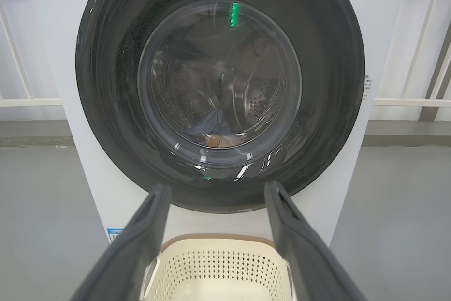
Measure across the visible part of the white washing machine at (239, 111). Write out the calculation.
True span ≈ 54.8 cm
Edge pixels: (65, 111), (369, 111)
Span in pixels = 369 - 65 = 304 px
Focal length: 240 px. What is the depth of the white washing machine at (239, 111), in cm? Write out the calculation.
Distance = focal length · true span / span in pixels = 240 · 54.8 / 304 = 43.3 cm
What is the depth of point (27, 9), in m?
0.861
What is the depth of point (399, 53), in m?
1.147
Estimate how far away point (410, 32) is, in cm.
110.4
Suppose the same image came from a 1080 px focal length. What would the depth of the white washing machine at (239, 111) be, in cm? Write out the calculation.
Distance = focal length · true span / span in pixels = 1080 · 54.8 / 304 = 194.7 cm
